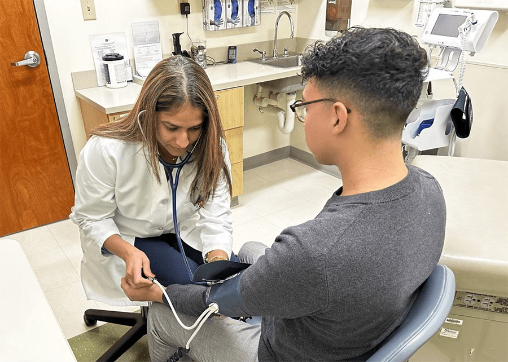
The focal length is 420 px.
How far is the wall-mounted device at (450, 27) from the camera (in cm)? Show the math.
Edges: (424, 28), (491, 32)
Physical size: about 31.5 cm
Apparent size = sqrt((491 - 424)^2 + (32 - 28)^2) = 67 px
Depth = focal length * physical size / apparent size = 420 * 31.5 / 67 = 197.5 cm
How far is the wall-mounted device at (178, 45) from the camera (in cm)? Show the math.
Edges: (175, 32), (182, 56)
Physical size: about 14.8 cm
Apparent size = sqrt((182 - 175)^2 + (56 - 32)^2) = 25 px
Depth = focal length * physical size / apparent size = 420 * 14.8 / 25 = 248.6 cm
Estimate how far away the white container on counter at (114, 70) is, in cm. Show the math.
Edges: (112, 52), (117, 88)
Physical size: about 20.2 cm
Apparent size = sqrt((117 - 112)^2 + (88 - 52)^2) = 36 px
Depth = focal length * physical size / apparent size = 420 * 20.2 / 36 = 235.7 cm
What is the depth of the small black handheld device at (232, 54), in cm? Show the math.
Edges: (232, 45), (232, 63)
Physical size: about 12.1 cm
Apparent size = 63 - 45 = 18 px
Depth = focal length * physical size / apparent size = 420 * 12.1 / 18 = 282.3 cm
